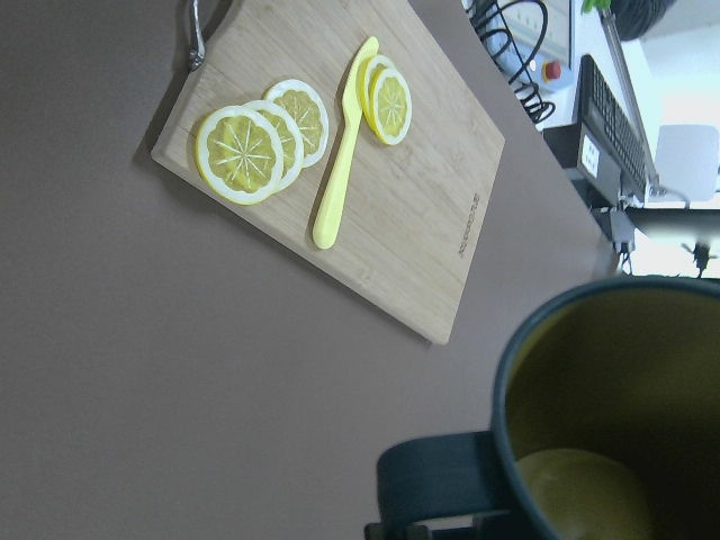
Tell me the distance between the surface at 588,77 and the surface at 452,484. 110.0 centimeters.
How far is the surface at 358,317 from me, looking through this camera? 43.8 centimeters.
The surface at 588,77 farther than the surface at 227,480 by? 68.1 centimeters.
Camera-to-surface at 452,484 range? 11.8 centimeters.
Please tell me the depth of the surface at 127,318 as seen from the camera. 29.5 centimeters.
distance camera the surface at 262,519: 37.4 centimeters.
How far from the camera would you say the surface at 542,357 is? 15.6 centimeters.
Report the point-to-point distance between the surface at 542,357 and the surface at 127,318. 23.2 centimeters.
